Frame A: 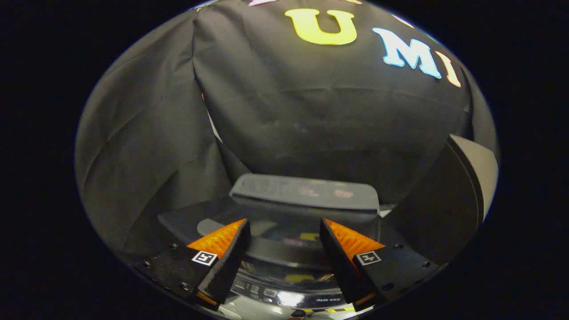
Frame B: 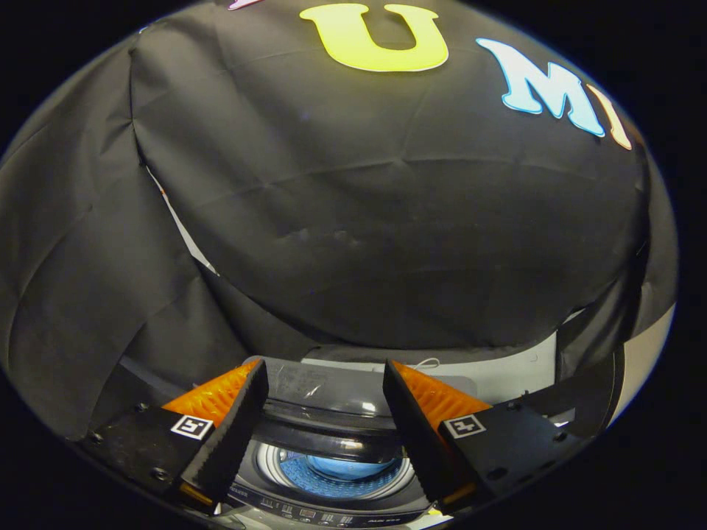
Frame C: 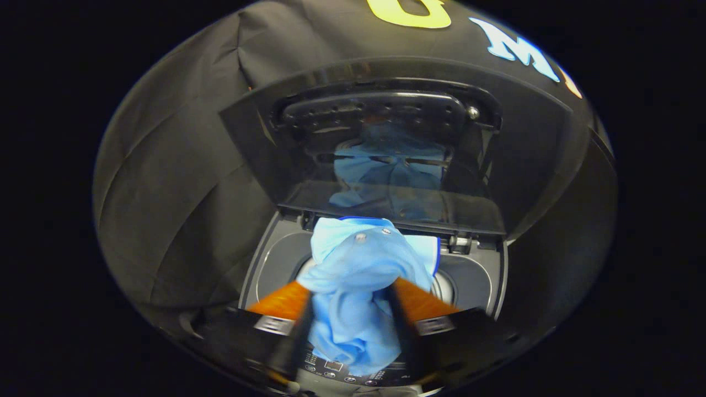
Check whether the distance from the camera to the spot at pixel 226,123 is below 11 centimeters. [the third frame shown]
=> No
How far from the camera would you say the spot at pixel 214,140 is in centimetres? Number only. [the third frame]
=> 41.8
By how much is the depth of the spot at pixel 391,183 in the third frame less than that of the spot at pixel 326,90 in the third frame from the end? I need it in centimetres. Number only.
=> 29.4
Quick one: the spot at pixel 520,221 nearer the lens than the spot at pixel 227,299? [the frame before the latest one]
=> Yes
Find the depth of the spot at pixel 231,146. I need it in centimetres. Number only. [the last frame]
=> 48.2
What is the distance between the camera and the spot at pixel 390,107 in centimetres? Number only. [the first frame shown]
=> 44.3
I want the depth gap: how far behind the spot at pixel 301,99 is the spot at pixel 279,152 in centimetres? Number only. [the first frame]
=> 10.7
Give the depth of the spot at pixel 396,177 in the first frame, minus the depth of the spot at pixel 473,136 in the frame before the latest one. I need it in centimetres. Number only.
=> 15.5
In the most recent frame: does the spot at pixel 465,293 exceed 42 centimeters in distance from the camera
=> No
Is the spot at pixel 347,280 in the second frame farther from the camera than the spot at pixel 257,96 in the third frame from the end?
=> Yes
